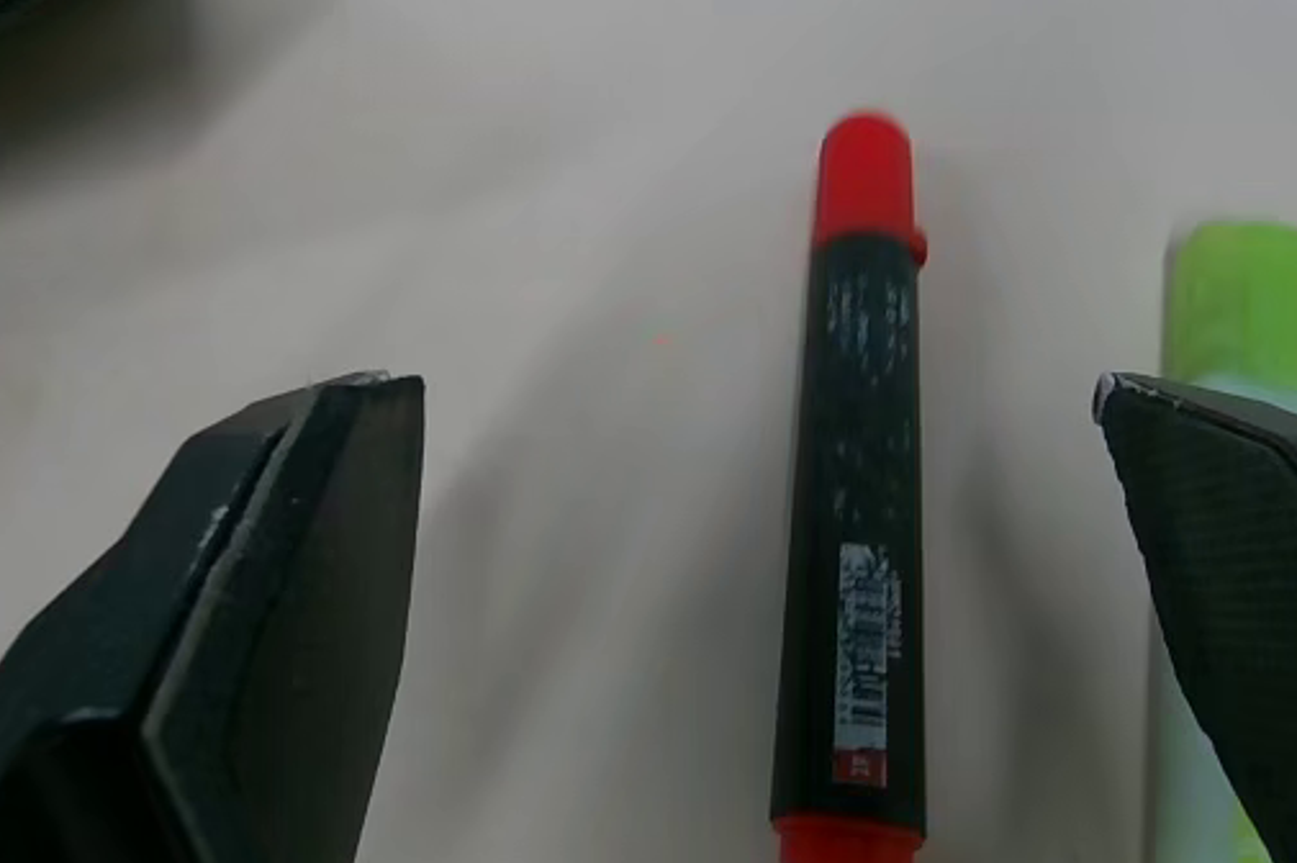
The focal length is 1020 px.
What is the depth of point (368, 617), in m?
0.078
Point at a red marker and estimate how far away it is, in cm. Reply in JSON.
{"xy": [848, 776], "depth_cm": 10.6}
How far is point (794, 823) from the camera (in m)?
0.106
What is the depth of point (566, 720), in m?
0.122
